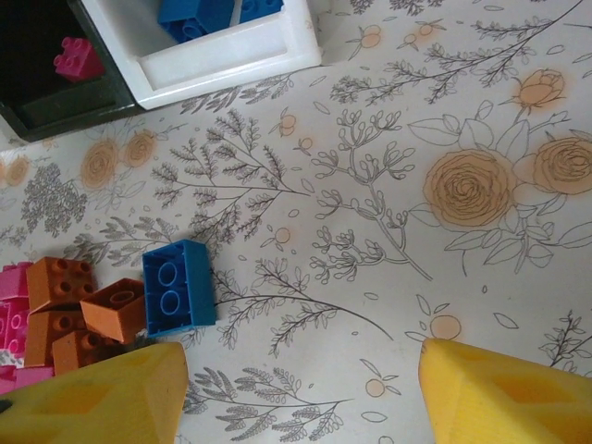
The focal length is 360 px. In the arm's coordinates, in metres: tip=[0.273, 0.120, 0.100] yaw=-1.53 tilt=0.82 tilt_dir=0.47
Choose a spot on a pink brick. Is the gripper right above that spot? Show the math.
Pink brick: pixel (77, 57)
Going straight down, the gripper lands at: (377, 344)
Error right in the image ~ -0.211 m
Error up in the image ~ 0.216 m
Image right, in the arm's axes = (cos(yaw), sin(yaw)) = (cos(-1.53), sin(-1.53)) = (0.041, -0.999)
Image up, in the arm's axes = (-sin(yaw), cos(yaw)) = (0.999, 0.041)
Move = error right * image right + error up * image up = -0.211 * (0.041, -0.999) + 0.216 * (0.999, 0.041) = (0.207, 0.220) m
Goal = tip + move = (0.273, 0.120) + (0.207, 0.220) = (0.480, 0.340) m
Distance to move = sqrt(0.207**2 + 0.220**2) = 0.302 m
Lined up (within 0.02 m)? 0.302 >= 0.02, so no
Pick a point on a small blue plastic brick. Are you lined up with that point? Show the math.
Small blue plastic brick: pixel (178, 288)
Going straight down, the gripper lands at: (377, 344)
Error right in the image ~ -0.103 m
Error up in the image ~ 0.031 m
Image right, in the arm's axes = (cos(yaw), sin(yaw)) = (cos(-1.53), sin(-1.53)) = (0.041, -0.999)
Image up, in the arm's axes = (-sin(yaw), cos(yaw)) = (0.999, 0.041)
Move = error right * image right + error up * image up = -0.103 * (0.041, -0.999) + 0.031 * (0.999, 0.041) = (0.027, 0.104) m
Goal = tip + move = (0.273, 0.120) + (0.027, 0.104) = (0.300, 0.224) m
Distance to move = sqrt(0.027**2 + 0.104**2) = 0.107 m
Lined up (within 0.02 m)? 0.107 >= 0.02, so no
